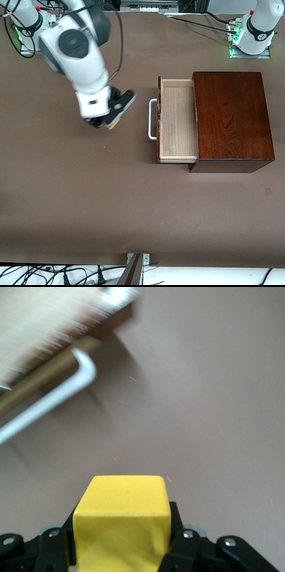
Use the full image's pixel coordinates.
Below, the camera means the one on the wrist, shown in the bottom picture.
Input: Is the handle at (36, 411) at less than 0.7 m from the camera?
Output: Yes
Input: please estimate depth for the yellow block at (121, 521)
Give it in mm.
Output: Around 106 mm
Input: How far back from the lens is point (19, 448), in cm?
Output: Around 40.7 cm
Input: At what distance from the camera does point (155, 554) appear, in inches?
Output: Around 4.3 in
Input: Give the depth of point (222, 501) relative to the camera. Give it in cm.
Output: Around 40.5 cm
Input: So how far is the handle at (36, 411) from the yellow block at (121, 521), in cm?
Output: Around 21.7 cm
